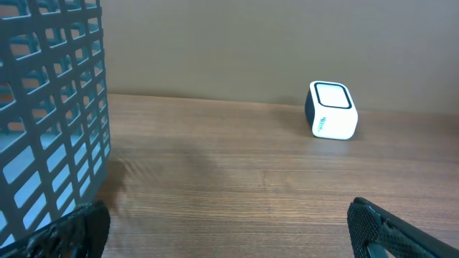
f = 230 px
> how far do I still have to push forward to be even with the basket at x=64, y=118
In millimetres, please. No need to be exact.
114 mm
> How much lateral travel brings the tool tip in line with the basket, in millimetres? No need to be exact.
Left: 144 mm
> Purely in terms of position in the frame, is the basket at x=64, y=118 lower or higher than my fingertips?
Higher
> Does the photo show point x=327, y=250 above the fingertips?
No
